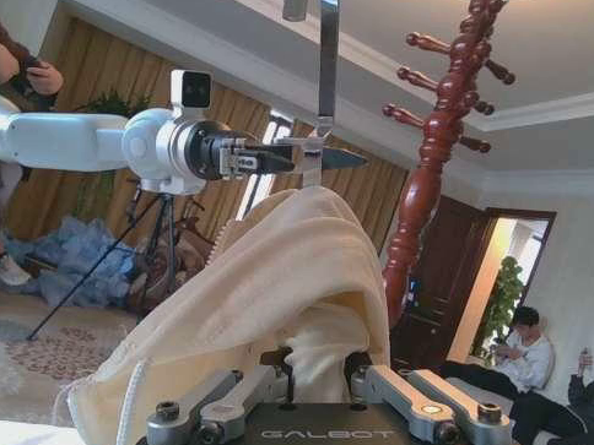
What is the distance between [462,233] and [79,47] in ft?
13.902

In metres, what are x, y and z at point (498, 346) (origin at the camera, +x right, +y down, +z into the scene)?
(1.757, 1.083, 4.142)

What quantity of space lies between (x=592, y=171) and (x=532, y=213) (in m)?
0.667

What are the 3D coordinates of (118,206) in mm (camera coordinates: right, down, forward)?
(-1623, -142, 4337)

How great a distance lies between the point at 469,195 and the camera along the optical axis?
5390 millimetres

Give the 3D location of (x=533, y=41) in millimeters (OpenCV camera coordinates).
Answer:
(1407, -1080, 2936)

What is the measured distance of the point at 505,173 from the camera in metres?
5.244

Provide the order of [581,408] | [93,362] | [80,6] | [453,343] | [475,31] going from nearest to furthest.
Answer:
[475,31] < [93,362] < [581,408] < [80,6] < [453,343]

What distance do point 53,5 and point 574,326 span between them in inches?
195.69

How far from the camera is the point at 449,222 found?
521.6 cm

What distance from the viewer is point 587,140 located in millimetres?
3669

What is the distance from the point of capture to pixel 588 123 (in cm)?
339.4

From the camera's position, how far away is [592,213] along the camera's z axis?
4.144 metres

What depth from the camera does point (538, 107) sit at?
3.716m

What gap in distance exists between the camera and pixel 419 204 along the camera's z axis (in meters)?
1.058

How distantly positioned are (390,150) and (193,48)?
86.89 inches

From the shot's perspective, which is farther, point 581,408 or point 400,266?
point 581,408

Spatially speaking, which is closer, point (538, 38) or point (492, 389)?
point (538, 38)

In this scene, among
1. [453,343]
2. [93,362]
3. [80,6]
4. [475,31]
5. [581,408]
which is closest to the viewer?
[475,31]

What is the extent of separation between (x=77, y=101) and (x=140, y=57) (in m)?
0.717

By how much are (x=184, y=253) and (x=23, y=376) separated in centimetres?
199.4

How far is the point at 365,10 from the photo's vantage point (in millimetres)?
3273
